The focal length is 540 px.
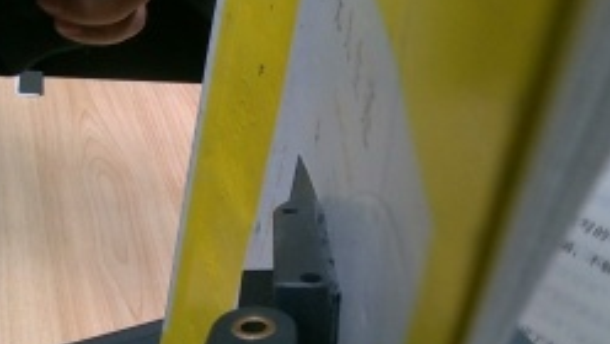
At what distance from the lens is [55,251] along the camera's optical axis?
12.99 inches

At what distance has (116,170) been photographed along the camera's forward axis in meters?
0.419

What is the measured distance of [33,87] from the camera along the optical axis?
1.597 ft

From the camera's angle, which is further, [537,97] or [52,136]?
[52,136]

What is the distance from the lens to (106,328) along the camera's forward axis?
294 millimetres

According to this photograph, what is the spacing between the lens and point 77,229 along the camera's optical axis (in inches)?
13.85

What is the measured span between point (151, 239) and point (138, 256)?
0.064 ft

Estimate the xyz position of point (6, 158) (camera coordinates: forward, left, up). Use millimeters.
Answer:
(394, 224, 10)

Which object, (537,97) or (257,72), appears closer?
(537,97)

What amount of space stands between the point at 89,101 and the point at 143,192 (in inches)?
5.75

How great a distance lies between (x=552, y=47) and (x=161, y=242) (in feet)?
1.159

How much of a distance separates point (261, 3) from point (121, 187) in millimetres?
317

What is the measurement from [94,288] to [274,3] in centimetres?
25.7

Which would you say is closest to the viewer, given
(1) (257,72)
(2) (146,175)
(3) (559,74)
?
(3) (559,74)

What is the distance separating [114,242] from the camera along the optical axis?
0.352 metres

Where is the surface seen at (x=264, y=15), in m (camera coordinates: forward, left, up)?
(0.117, 0.009, 0.034)

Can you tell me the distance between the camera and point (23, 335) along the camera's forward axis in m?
0.275

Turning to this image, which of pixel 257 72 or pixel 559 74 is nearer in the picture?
pixel 559 74

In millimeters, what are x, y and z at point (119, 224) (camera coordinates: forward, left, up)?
(368, 129, -37)

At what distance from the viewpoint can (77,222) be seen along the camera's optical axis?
358 millimetres

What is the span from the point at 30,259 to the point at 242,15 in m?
0.261

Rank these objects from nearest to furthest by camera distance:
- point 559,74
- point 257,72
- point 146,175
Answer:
point 559,74, point 257,72, point 146,175

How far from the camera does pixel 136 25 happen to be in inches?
9.92
